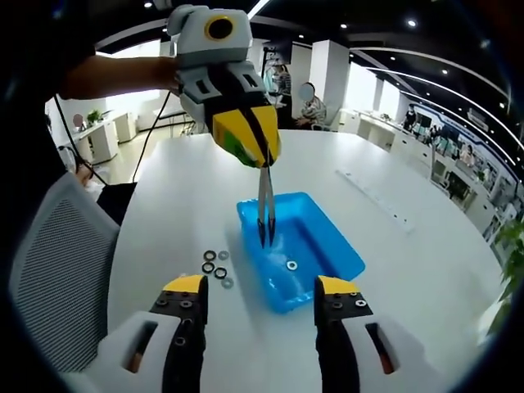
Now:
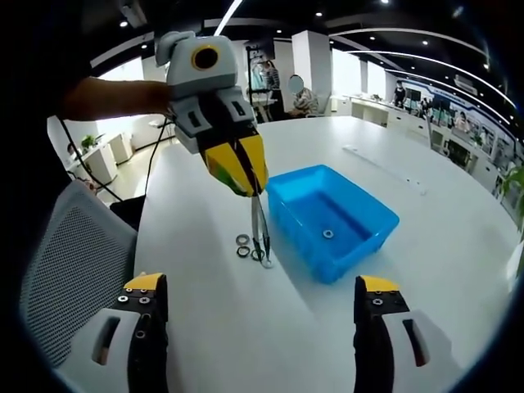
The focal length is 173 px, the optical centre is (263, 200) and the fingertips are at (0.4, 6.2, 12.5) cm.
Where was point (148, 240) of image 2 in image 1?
[128, 240]
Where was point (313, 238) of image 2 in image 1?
[275, 268]
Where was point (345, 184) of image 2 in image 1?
[321, 217]
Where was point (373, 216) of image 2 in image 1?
[340, 256]
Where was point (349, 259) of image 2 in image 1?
[306, 297]
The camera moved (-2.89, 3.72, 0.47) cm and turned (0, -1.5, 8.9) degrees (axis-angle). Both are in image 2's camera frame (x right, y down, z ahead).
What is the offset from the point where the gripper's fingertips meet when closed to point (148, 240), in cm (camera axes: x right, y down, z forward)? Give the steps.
Same point in image 1: (128, 240)
Lens distortion: too large to triangulate
Depth by eye ~ 23.8 cm
Right of the camera ~ -19.1 cm
Down from the camera ~ 6.7 cm
Offset = (right, down, depth) - fingertips = (-19.1, 6.7, 23.8) - (0.4, 6.2, 12.5) = (-19.5, 0.5, 11.3) cm
Between the fingers? no
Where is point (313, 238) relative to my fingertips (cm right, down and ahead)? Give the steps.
Same point in image 1: (275, 268)
Lens distortion: too large to triangulate
Depth by eye ~ 16.7 cm
Right of the camera ~ 5.1 cm
Down from the camera ~ 3.9 cm
Offset = (right, down, depth) - fingertips = (5.1, 3.9, 16.7) - (0.4, 6.2, 12.5) = (4.7, -2.3, 4.2) cm
Between the fingers? no
